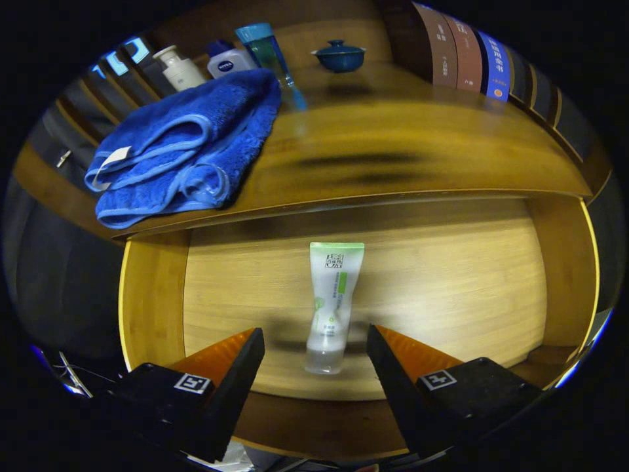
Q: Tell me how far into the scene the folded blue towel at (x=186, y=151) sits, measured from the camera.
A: 115 millimeters.
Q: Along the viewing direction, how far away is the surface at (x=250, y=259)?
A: 231 millimeters.
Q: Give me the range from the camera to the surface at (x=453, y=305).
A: 163 millimeters.
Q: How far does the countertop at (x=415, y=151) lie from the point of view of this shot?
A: 125 millimeters.
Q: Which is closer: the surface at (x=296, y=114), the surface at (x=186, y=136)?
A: The surface at (x=186, y=136).
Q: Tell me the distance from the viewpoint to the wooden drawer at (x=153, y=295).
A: 192 millimeters.
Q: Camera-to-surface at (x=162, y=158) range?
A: 116 millimeters.
